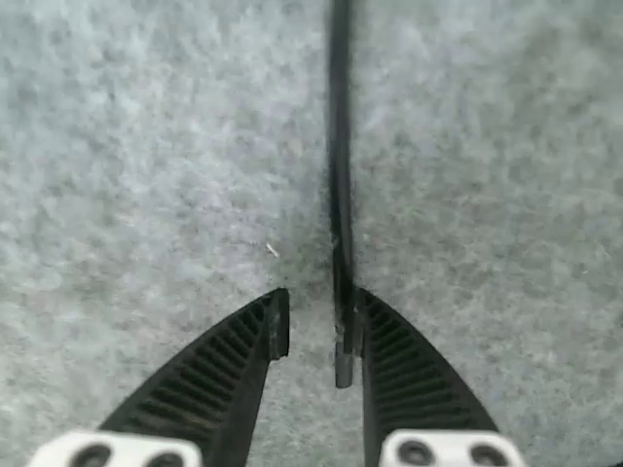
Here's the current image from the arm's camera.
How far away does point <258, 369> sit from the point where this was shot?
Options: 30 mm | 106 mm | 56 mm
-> 106 mm
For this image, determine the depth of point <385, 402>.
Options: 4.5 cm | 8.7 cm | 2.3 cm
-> 8.7 cm
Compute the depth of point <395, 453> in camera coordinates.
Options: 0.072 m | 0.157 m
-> 0.072 m
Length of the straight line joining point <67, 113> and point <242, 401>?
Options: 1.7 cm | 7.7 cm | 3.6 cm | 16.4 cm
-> 7.7 cm
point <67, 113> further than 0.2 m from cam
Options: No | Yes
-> No
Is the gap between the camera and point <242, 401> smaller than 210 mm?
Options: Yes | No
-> Yes
